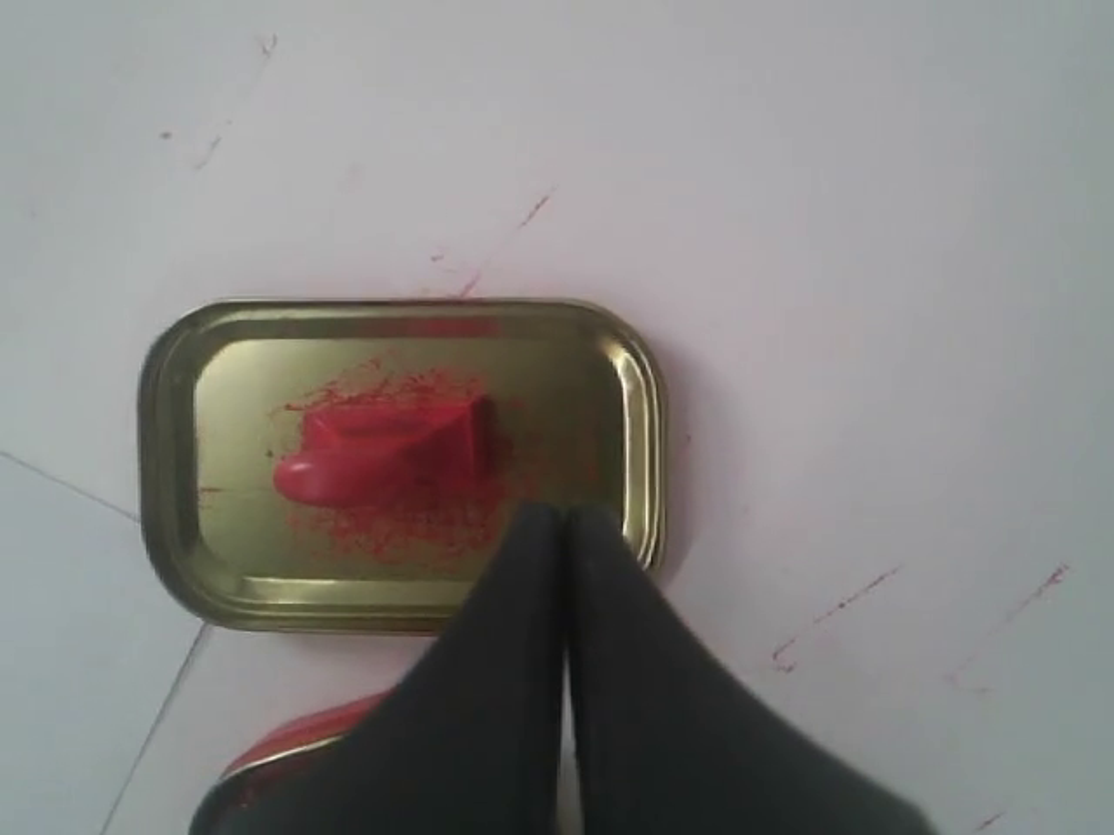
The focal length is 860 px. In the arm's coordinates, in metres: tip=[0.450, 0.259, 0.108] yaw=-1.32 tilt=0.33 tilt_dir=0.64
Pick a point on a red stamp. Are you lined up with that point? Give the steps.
Red stamp: pixel (385, 449)
Going straight down, the gripper lands at: (594, 485)
Offset right in the image ≈ -0.055 m
Offset up in the image ≈ 0.007 m
Image right, in the arm's axes = (cos(yaw), sin(yaw)) = (cos(-1.32), sin(-1.32)) = (0.248, -0.969)
Image up, in the arm's axes = (-sin(yaw), cos(yaw)) = (0.969, 0.248)
Move = offset right · image right + offset up · image up = -0.055 · (0.248, -0.969) + 0.007 · (0.969, 0.248) = (-0.007, 0.055) m
Goal = tip + move = (0.450, 0.259) + (-0.007, 0.055) = (0.443, 0.314) m
Distance to move = √((-0.007)² + 0.055²) = 0.055 m
Lined up (within 0.02 m)? 0.055 ≥ 0.02, so no
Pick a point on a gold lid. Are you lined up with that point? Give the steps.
Gold lid: pixel (585, 374)
Going straight down, the gripper lands at: (594, 485)
Offset right in the image ≈ -0.003 m
Offset up in the image ≈ 0.028 m
Image right, in the arm's axes = (cos(yaw), sin(yaw)) = (cos(-1.32), sin(-1.32)) = (0.248, -0.969)
Image up, in the arm's axes = (-sin(yaw), cos(yaw)) = (0.969, 0.248)
Move = offset right · image right + offset up · image up = -0.003 · (0.248, -0.969) + 0.028 · (0.969, 0.248) = (0.026, 0.010) m
Goal = tip + move = (0.450, 0.259) + (0.026, 0.010) = (0.476, 0.269) m
Distance to move = √(0.026² + 0.010²) = 0.028 m
Lined up (within 0.02 m)? 0.028 ≥ 0.02, so no
